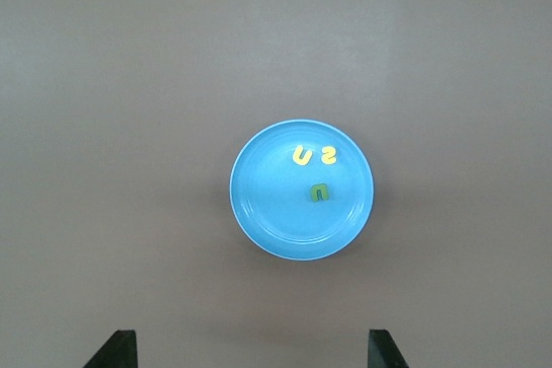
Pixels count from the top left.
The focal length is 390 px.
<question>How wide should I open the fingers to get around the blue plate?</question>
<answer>0.197 m.</answer>
